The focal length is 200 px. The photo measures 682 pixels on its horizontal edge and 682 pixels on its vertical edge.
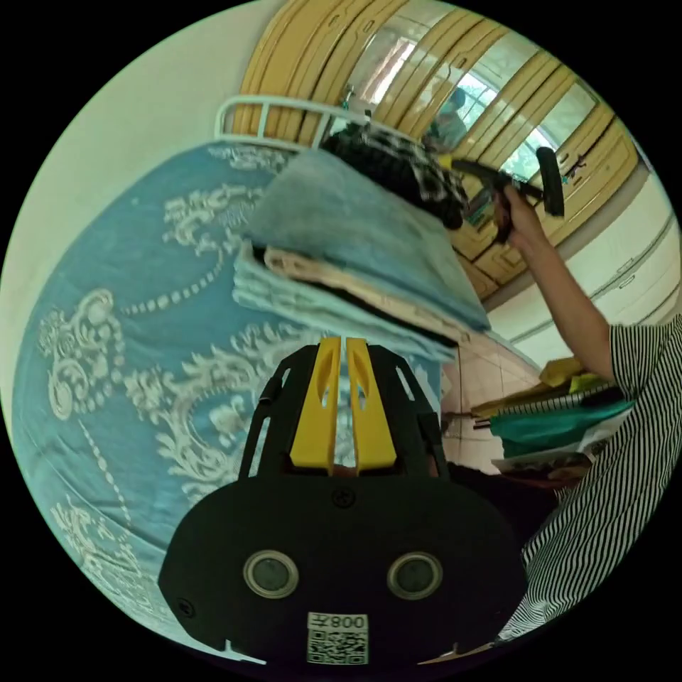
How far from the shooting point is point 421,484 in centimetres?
4.9

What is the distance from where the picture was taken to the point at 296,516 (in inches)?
1.64

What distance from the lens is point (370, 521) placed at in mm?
41

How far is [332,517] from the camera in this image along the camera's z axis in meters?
0.042

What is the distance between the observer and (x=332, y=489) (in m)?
0.049

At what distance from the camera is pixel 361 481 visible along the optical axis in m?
0.051
